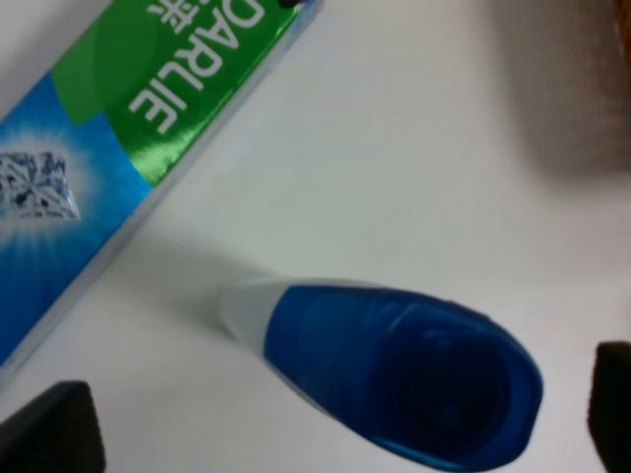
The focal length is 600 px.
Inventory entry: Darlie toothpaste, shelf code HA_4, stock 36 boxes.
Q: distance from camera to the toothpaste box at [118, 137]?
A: Depth: 8.7 inches.
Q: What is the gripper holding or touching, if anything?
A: nothing
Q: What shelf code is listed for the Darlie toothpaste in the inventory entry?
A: The listed shelf code is HA_4.
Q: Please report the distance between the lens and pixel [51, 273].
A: It's roughly 8.3 inches from the lens.
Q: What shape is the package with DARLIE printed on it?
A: a long rectangular box
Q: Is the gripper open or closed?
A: The gripper is open.
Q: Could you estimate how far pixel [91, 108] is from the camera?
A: Depth: 8.7 inches.
